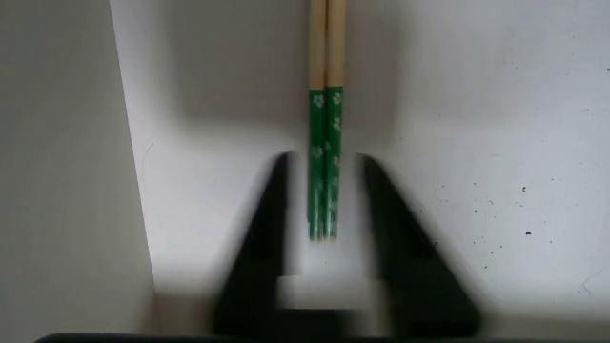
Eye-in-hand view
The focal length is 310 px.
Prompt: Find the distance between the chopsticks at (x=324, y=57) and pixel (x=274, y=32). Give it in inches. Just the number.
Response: 0.9

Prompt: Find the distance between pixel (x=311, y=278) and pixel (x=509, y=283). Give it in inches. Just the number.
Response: 4.4

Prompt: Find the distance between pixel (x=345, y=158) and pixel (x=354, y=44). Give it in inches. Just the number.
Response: 2.0

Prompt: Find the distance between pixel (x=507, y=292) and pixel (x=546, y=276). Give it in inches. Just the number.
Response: 0.9

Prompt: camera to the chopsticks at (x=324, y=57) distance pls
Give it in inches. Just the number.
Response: 5.1

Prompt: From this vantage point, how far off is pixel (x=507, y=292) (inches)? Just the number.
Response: 6.9

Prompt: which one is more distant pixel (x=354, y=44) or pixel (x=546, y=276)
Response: pixel (x=546, y=276)

